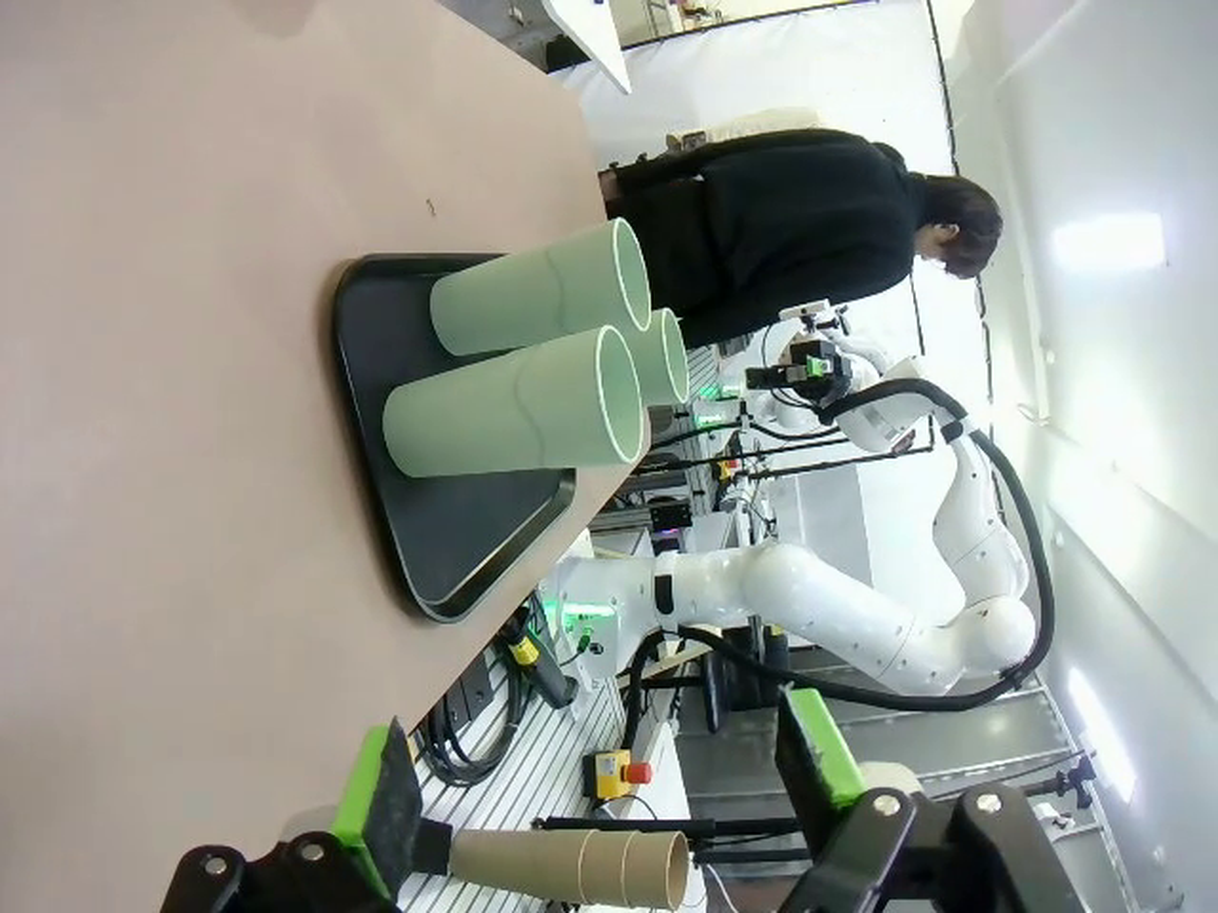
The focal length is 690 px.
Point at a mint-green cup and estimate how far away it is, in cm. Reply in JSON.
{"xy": [581, 284], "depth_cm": 46.7}
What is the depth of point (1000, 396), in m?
3.73
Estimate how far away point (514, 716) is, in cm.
84.4
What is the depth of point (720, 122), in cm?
305.8
